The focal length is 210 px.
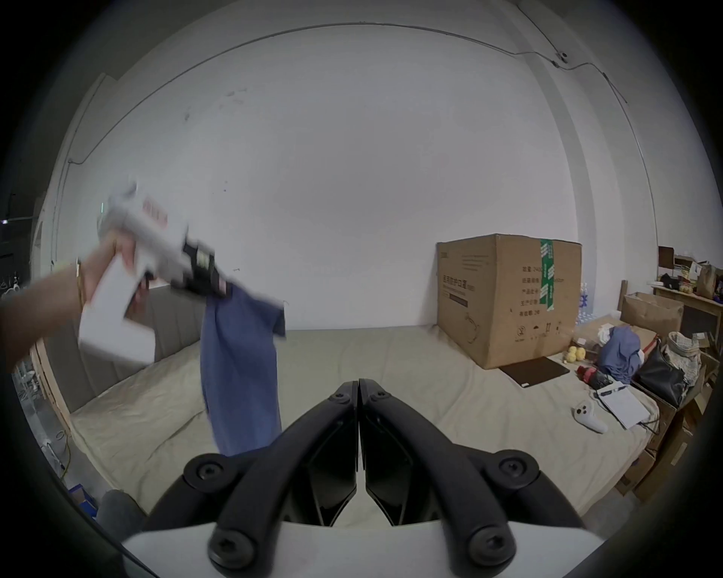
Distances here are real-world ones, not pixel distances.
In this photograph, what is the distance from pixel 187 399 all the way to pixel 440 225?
1459 millimetres

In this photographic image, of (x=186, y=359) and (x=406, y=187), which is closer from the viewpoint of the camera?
(x=186, y=359)

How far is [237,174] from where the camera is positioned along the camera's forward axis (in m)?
1.119

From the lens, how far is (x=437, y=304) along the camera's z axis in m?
1.243

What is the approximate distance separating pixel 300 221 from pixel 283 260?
24.9 centimetres

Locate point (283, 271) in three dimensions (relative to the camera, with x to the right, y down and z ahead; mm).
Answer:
(-463, -108, 1219)

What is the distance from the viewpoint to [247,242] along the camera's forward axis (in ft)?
3.903

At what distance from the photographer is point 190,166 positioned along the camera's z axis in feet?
3.567

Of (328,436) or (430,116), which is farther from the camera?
(430,116)

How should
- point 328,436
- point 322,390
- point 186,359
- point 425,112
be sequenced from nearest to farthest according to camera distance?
point 328,436
point 322,390
point 186,359
point 425,112

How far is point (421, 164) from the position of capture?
112.7 centimetres

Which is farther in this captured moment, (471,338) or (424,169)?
(424,169)

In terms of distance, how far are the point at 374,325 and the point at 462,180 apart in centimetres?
106.9

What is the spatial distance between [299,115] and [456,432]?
174.6cm

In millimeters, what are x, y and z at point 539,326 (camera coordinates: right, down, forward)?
(703, 147, 648)

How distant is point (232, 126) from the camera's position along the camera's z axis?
3.470 feet

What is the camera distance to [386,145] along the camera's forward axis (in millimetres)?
1109

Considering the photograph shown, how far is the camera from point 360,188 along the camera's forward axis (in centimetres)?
115.2

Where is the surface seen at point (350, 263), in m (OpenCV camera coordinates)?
(-0.062, -0.151, 1.218)

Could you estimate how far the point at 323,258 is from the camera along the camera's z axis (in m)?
1.212

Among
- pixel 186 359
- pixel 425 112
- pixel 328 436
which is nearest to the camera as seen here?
pixel 328 436

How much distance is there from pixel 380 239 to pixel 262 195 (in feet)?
2.555

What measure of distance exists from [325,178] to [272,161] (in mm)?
383
